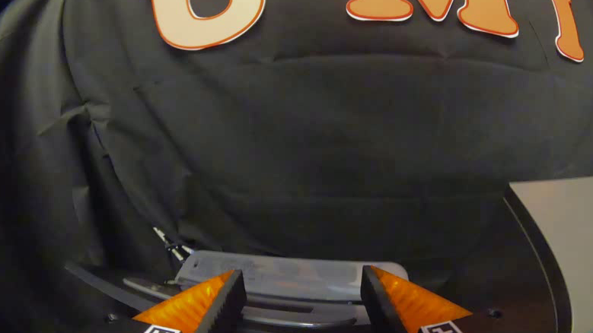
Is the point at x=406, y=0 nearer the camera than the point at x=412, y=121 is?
yep
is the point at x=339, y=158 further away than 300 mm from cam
yep
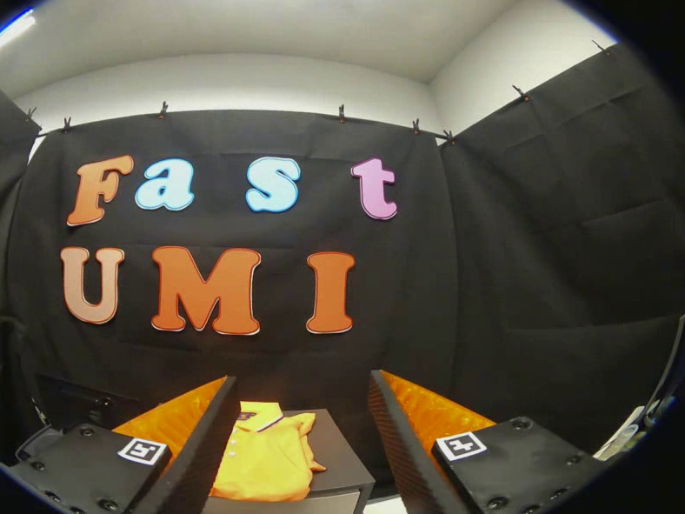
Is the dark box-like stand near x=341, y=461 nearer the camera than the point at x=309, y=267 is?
yep
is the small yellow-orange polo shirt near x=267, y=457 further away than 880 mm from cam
nope
